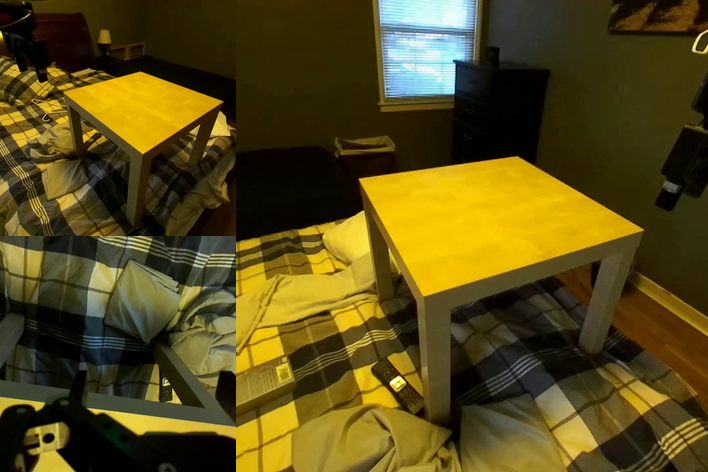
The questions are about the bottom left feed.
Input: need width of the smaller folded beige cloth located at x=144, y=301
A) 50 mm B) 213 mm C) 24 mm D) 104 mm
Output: B
